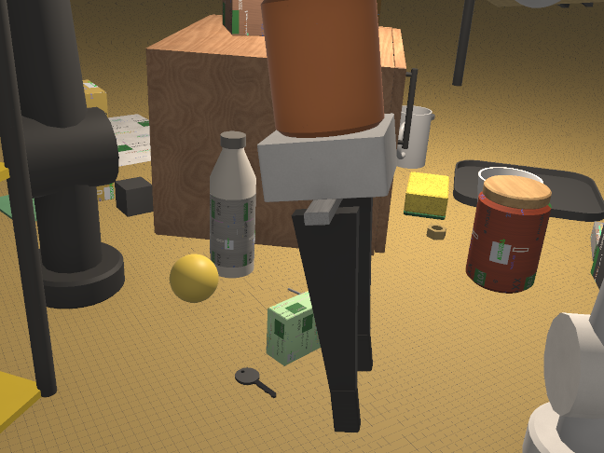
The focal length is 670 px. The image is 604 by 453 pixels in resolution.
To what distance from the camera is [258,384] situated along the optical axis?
64.5 cm

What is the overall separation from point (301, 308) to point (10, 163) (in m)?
0.30

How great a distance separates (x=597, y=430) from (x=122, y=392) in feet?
1.36

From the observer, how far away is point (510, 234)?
2.630 feet

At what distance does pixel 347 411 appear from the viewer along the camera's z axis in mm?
347

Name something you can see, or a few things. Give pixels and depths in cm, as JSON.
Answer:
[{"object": "sponge", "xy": [427, 196], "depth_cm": 103.2}, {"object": "jar", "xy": [508, 233], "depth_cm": 80.2}, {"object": "cube", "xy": [133, 196], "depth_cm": 98.3}, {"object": "mug", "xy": [416, 138], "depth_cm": 123.3}]

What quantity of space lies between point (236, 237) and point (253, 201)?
49mm

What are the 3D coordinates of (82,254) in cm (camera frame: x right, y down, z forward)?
(-24.9, 3.2, 75.5)

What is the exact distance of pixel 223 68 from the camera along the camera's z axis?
83.4cm

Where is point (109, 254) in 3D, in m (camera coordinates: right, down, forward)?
(-0.232, 0.034, 0.804)

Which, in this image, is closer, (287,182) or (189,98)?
(287,182)

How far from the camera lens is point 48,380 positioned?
0.61 m

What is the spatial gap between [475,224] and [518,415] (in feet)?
0.92

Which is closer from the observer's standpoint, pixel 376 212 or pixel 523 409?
pixel 523 409

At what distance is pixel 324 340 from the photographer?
13.24 inches

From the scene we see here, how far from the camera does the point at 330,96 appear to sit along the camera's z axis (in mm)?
306

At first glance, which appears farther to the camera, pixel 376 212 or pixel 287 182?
pixel 376 212

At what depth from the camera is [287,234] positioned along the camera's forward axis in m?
0.92
